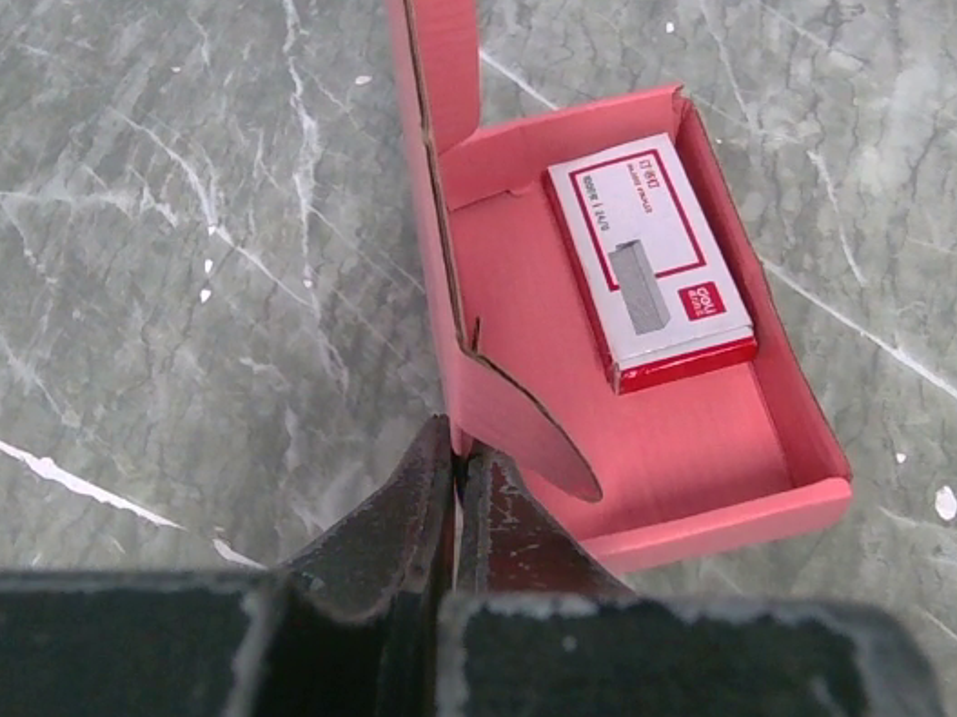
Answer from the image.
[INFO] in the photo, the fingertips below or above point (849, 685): above
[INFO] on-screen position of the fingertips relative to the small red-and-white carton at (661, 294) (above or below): below
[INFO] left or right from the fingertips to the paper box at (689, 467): right
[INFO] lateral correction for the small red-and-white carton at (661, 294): right
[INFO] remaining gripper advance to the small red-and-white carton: 6 cm
